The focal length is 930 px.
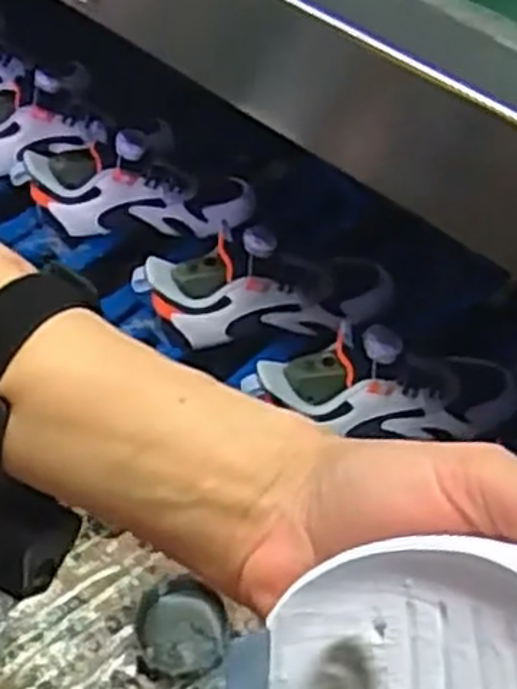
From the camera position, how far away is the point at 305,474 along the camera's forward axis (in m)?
0.28

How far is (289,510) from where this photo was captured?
27.3 cm

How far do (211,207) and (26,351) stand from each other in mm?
557

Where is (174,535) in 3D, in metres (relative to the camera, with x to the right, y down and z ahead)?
(-0.026, 0.058, 0.289)

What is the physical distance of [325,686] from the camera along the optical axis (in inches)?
9.37

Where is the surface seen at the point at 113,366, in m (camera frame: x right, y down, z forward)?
(-0.047, 0.006, 0.303)

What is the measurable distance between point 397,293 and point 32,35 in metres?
0.50

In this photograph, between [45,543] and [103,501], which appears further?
[45,543]

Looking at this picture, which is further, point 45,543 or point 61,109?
point 61,109

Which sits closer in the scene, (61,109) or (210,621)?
(210,621)

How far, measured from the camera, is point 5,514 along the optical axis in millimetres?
339

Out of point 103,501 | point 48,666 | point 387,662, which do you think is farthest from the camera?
point 48,666

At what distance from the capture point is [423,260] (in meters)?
0.78

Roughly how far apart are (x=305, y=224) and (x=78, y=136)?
230mm

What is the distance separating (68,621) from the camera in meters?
0.61

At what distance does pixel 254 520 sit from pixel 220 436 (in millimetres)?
29

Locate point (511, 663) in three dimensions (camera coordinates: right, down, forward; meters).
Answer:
(0.059, 0.074, 0.221)

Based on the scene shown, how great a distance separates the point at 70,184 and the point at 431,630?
650mm

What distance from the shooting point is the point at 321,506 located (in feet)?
0.86

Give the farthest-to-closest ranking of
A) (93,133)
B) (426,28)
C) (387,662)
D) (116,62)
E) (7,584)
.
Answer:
(116,62), (93,133), (426,28), (7,584), (387,662)

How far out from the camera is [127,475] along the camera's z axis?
0.959 feet

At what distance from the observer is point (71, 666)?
597 millimetres

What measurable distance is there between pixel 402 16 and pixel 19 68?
59.9 cm
